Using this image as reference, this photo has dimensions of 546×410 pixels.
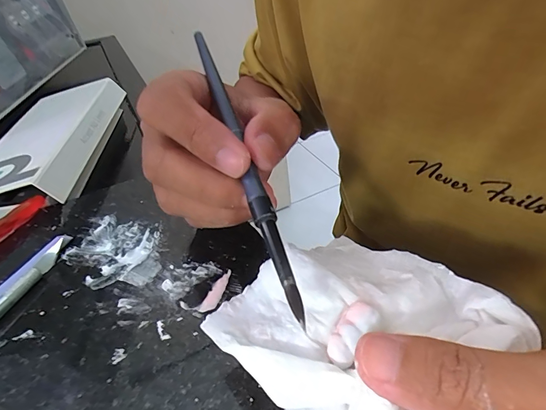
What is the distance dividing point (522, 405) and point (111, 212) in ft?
0.769

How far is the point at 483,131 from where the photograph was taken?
174 millimetres

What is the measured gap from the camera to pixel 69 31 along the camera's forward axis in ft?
1.795

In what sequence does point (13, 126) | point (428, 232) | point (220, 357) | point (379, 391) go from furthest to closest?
point (13, 126) → point (428, 232) → point (220, 357) → point (379, 391)

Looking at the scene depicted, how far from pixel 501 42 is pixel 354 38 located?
3.53 inches

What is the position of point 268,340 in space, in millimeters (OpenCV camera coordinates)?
(-2, 48, 125)

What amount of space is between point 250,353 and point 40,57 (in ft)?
1.693

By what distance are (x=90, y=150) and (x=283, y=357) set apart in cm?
27.2

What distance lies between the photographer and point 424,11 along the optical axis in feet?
0.560

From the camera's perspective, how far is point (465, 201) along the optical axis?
203mm

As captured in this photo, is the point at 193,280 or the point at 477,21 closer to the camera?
the point at 477,21

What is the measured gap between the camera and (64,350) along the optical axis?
0.537 feet

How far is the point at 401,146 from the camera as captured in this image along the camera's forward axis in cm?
22.4

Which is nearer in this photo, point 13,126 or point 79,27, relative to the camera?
point 13,126

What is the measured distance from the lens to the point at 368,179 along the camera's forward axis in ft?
0.881

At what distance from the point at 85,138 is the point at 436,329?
0.309m

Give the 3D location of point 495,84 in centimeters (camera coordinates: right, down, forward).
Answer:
(10.0, -5.4, 15.9)

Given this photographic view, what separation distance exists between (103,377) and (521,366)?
0.152m

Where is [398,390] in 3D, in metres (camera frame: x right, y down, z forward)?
(0.035, 0.051, 0.099)

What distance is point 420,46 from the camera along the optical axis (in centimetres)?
17.9

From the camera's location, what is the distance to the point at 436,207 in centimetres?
22.6

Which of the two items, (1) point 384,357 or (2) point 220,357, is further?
(2) point 220,357

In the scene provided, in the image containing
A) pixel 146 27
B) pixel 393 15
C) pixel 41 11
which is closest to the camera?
pixel 393 15
